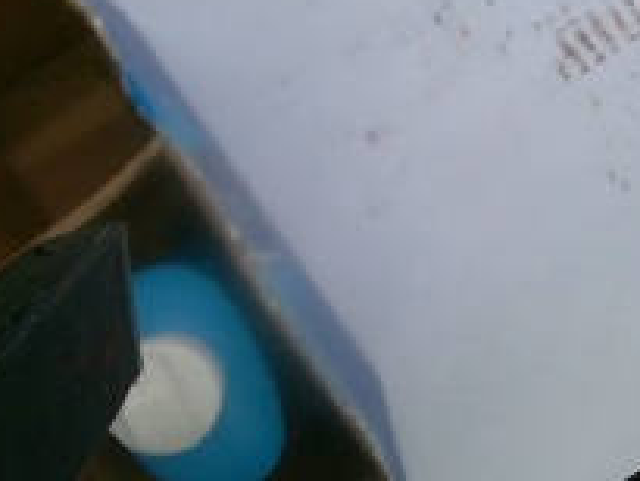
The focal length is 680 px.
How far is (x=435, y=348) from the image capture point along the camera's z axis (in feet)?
1.300

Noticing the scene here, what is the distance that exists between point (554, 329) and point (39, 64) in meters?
0.325

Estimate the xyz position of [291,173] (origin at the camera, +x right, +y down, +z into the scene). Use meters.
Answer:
(-0.015, -0.038, 0.384)

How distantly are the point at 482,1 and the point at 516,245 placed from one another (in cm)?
14.2

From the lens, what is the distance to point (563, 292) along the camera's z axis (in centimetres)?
39.5

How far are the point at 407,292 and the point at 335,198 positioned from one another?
0.068m

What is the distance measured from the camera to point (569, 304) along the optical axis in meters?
0.396

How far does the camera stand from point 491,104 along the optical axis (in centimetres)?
38.3

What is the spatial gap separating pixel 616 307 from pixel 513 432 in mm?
97

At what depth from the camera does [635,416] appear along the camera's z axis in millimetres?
404

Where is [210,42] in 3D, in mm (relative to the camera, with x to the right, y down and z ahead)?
(-60, -110, 377)

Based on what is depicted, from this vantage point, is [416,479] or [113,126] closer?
[113,126]

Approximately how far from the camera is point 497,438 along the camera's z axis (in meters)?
0.403

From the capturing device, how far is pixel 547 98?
0.384 meters

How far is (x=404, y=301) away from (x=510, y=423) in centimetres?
9.9

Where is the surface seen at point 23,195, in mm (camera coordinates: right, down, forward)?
(-155, -24, 367)

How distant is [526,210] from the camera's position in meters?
0.390

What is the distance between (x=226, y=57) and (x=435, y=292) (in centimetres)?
17.8

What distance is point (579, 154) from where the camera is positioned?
0.387m
